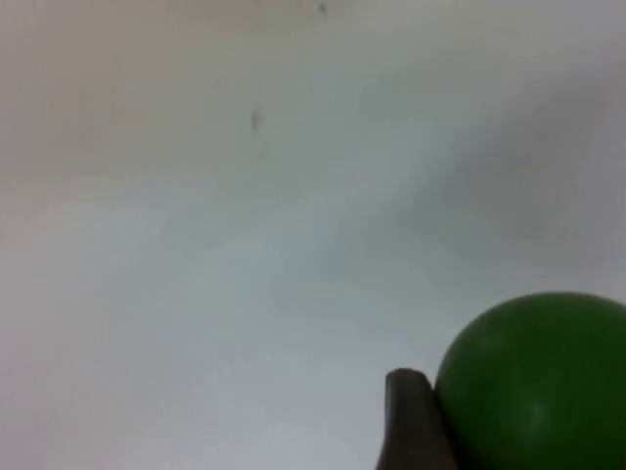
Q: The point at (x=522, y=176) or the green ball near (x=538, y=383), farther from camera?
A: The point at (x=522, y=176)
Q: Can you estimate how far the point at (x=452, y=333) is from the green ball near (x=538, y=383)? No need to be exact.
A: Approx. 19 cm
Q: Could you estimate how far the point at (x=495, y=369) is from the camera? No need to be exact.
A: Approx. 9 cm
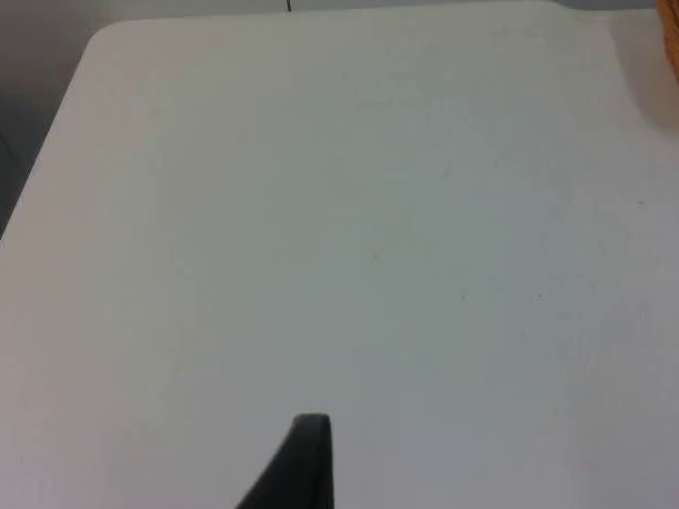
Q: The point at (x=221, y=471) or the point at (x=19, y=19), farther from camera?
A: The point at (x=19, y=19)
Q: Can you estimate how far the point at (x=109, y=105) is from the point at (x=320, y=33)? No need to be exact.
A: Approx. 24 cm
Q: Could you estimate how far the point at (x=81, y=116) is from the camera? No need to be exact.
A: Approx. 68 cm
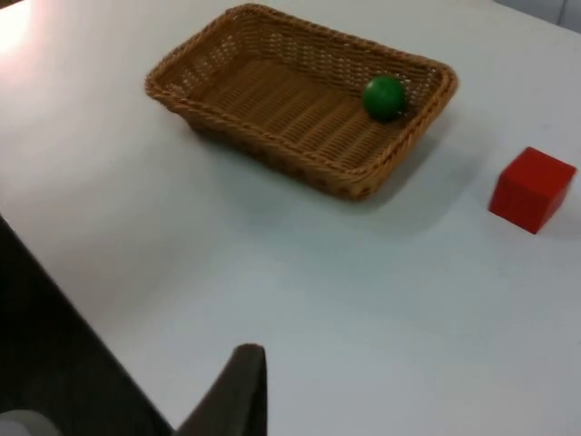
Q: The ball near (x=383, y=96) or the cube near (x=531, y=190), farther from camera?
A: The ball
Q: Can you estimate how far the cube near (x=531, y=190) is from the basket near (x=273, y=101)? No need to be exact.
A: Approx. 30 cm
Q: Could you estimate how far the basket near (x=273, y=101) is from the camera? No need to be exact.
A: Approx. 64 cm
